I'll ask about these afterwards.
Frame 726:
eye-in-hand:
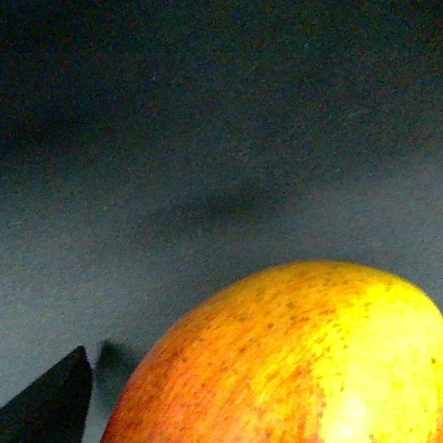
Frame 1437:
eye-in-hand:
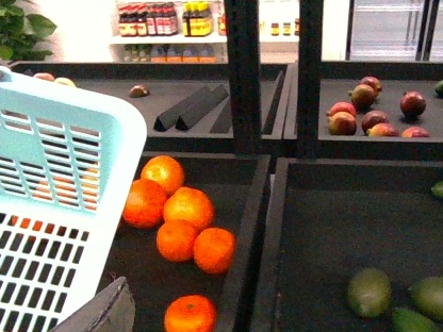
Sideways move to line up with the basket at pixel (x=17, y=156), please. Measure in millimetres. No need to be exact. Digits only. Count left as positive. 255
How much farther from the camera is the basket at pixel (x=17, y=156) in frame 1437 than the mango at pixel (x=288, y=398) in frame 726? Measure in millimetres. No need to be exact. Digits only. 363
